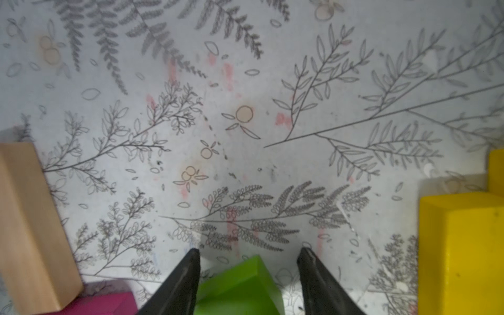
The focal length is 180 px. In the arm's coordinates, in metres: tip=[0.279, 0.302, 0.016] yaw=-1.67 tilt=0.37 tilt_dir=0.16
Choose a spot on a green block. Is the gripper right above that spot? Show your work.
Green block: at (240, 286)
Where the gripper would land: (250, 258)
Offset right in the picture ≈ -0.004 m
Offset up in the picture ≈ -0.008 m
Picture right, in the arm's axes = (cos(yaw), sin(yaw)) = (cos(-1.67), sin(-1.67)) = (-0.099, -0.995)
Picture up, in the arm's axes = (-sin(yaw), cos(yaw)) = (0.995, -0.099)
Move = offset right × picture right + offset up × picture up = -0.004 × (-0.099, -0.995) + (-0.008) × (0.995, -0.099) = (-0.008, 0.005) m
Goal = tip + move = (0.279, 0.302) + (-0.008, 0.005) = (0.271, 0.307) m
Distance to move = √((-0.008)² + 0.005²) = 0.009 m
Lined up (within 0.02 m)? 0.009 < 0.02, so yes
